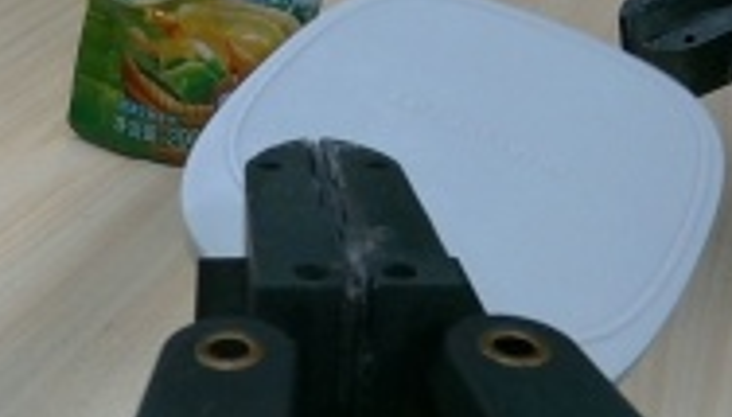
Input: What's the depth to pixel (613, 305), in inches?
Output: Looks like 5.1 in.
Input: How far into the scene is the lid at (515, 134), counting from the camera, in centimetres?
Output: 16.5 cm or so.
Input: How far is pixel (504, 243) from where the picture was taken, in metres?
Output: Depth: 0.140 m.
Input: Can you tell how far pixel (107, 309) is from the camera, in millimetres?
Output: It's 243 mm away.
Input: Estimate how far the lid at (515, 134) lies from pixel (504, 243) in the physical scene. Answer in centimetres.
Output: ~3.3 cm
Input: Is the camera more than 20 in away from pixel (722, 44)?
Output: Nope
